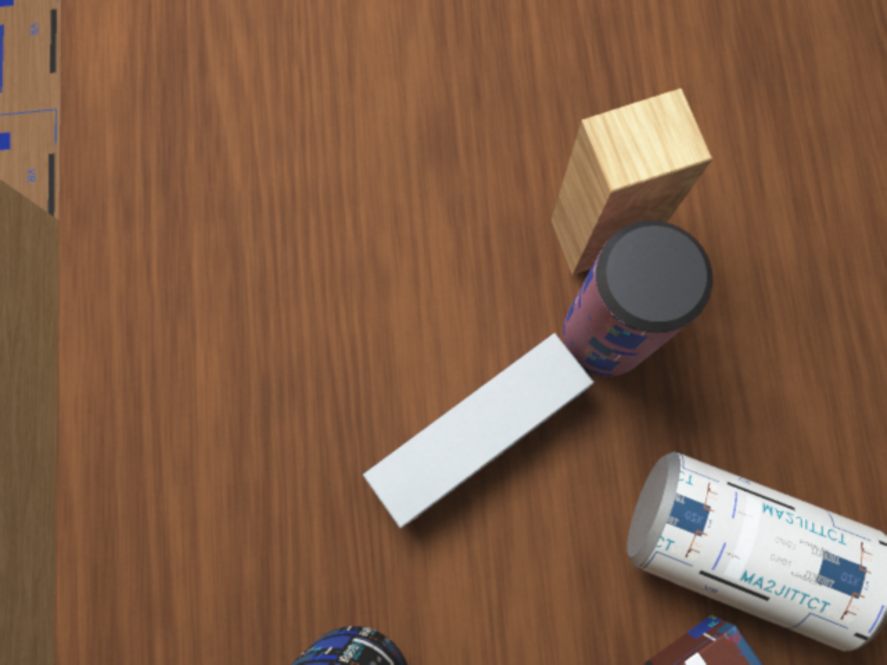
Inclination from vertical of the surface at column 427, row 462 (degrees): 90
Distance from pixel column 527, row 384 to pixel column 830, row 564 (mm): 178
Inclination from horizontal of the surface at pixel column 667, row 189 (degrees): 90
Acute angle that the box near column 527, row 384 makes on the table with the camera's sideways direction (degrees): 36
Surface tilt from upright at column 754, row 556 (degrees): 79
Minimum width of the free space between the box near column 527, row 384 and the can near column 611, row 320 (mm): 4
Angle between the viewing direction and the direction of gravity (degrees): 12
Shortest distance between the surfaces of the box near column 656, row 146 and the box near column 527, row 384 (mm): 46
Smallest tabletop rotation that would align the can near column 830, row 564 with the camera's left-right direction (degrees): 22
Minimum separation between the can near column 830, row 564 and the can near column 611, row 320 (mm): 52
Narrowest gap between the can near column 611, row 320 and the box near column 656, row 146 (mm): 16
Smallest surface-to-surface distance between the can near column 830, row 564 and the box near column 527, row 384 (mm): 55
